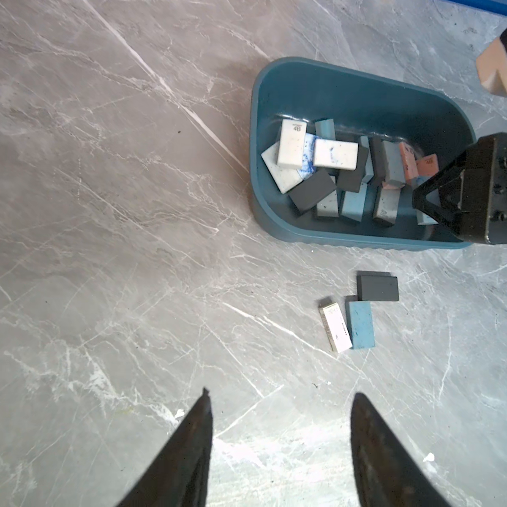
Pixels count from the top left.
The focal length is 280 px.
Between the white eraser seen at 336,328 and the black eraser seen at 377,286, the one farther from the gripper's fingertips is the black eraser.
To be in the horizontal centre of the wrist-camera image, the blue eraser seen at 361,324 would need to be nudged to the left.
